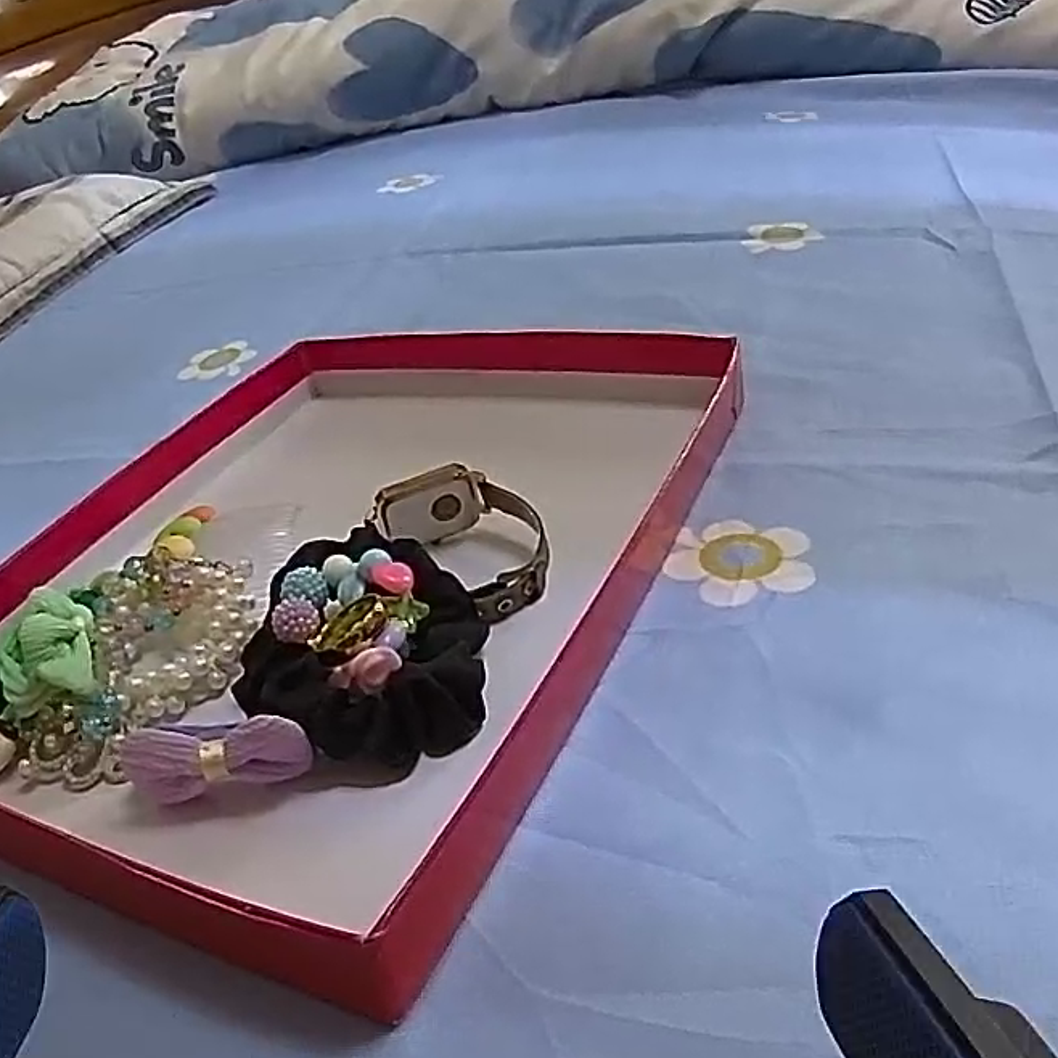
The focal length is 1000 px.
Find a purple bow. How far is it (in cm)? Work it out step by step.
Pixel: (164, 762)
Edge pixels: (124, 770), (311, 749)
Size in the image = sqrt((311 - 124)**2 + (770 - 749)**2) = 188 px
Physical size ~ 4.8 cm
Depth = focal length * physical size / size in the image = 1000 * 4.8 / 188 = 25.5 cm
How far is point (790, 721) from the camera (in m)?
0.229
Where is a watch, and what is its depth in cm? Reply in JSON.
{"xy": [433, 508], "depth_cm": 32.0}
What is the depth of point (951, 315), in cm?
38.1
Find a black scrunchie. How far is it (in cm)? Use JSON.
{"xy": [433, 705], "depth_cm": 24.0}
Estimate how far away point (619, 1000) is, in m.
0.177
